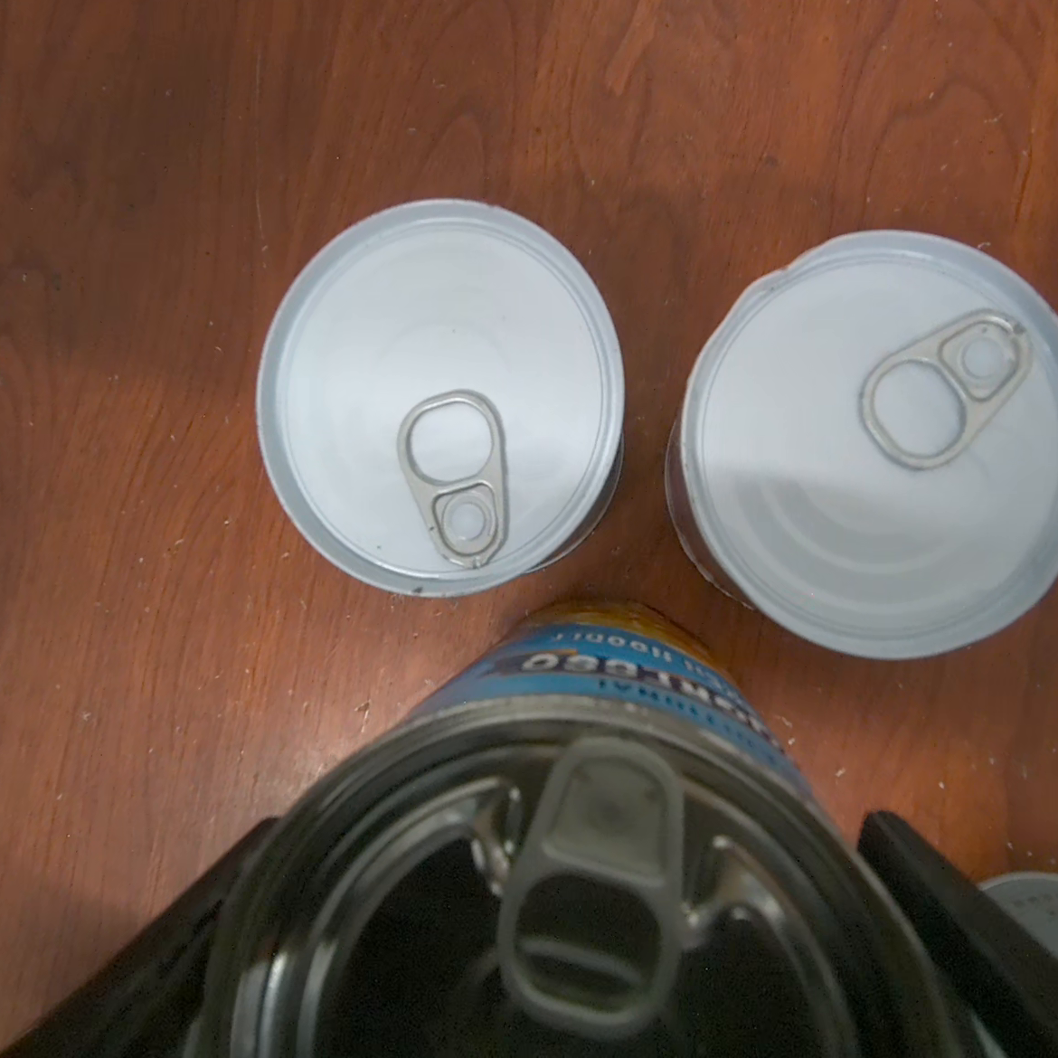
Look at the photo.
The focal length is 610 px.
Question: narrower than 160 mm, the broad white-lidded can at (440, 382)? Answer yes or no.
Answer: Yes

